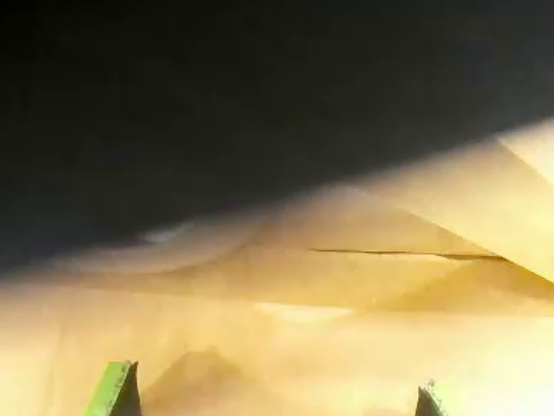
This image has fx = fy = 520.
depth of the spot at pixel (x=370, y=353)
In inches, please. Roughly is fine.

6 inches

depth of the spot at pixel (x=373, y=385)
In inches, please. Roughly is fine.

6 inches

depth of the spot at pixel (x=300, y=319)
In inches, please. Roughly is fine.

6 inches

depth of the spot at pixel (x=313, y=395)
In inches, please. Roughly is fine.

6 inches

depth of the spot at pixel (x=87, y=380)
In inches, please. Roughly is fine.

6 inches

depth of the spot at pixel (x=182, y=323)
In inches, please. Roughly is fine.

6 inches

